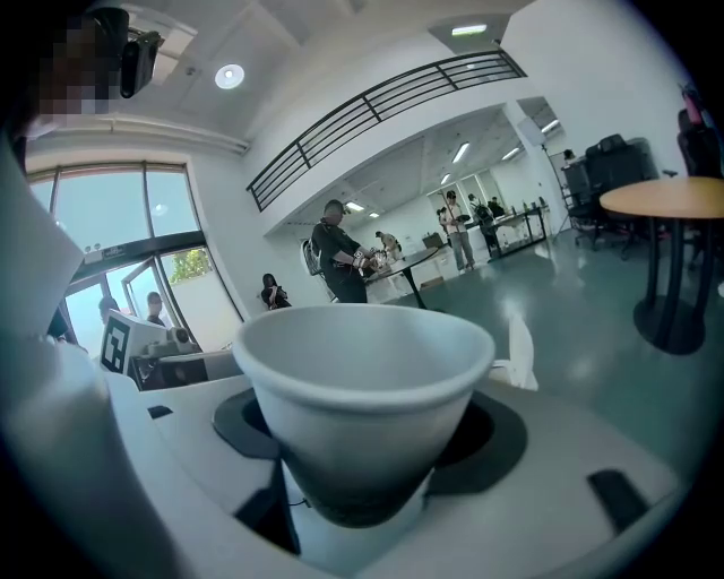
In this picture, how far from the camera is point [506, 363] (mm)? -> around 483 millimeters
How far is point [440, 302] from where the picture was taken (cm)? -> around 202.5 centimeters
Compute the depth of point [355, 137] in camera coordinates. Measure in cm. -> around 219.7 centimeters
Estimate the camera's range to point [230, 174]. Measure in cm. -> around 273.6 centimeters
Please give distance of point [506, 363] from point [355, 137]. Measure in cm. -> around 323.6 centimeters
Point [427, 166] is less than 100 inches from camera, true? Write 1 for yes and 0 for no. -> 0
